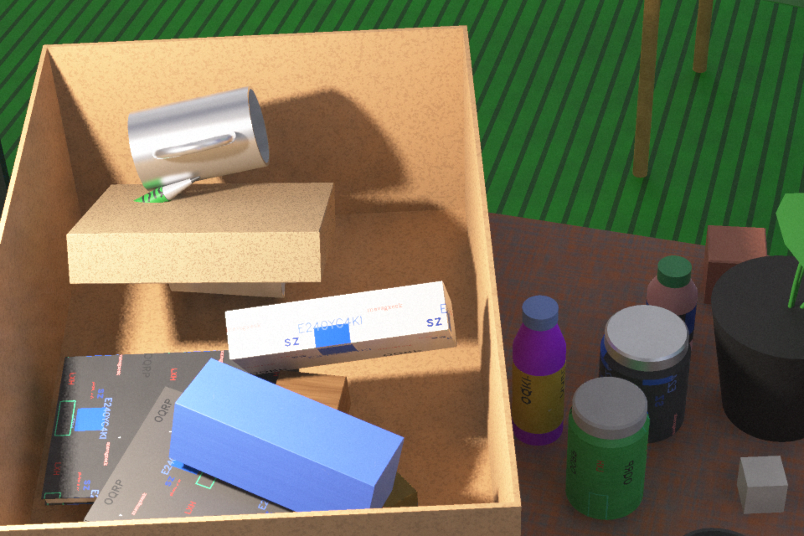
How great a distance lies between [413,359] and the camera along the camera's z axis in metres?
1.55

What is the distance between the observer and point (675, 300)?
4.902ft

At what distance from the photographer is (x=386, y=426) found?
58.40 inches

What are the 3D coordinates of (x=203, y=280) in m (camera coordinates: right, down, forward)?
(-0.165, 0.010, 1.396)

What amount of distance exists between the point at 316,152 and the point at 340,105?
0.06m

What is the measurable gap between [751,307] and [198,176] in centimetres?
49.6

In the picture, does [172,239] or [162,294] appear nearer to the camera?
[172,239]

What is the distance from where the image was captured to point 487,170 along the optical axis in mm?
3191

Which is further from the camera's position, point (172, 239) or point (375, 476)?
point (172, 239)

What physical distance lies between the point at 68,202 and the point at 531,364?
1.700 feet

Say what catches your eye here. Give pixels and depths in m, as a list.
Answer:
- cube [762,484]: 1.376 m
- jar [606,448]: 1.334 m

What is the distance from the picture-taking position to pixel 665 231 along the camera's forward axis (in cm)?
303.3

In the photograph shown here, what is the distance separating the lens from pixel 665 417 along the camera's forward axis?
1.44 metres

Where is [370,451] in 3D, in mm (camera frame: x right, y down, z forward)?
(-24, 139, 1262)

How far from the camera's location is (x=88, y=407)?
1.41 metres

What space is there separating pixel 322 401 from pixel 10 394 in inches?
10.14

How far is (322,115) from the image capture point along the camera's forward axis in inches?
64.38

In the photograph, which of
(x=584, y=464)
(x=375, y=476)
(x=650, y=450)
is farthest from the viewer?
(x=650, y=450)
